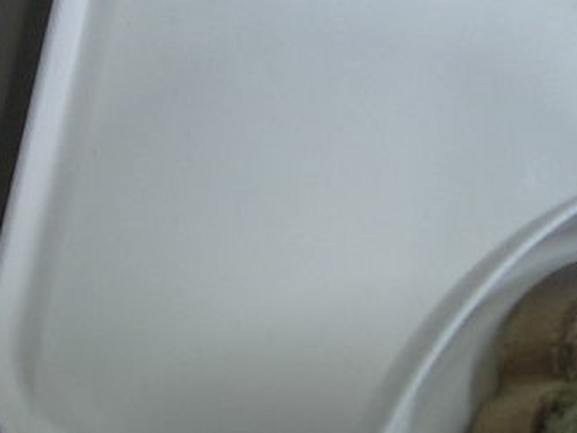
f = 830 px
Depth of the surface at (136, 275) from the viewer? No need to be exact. 22 cm
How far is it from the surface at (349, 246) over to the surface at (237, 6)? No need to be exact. 8 cm
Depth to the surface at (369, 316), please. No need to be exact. 25 cm
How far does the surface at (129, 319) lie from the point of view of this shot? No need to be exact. 22 cm
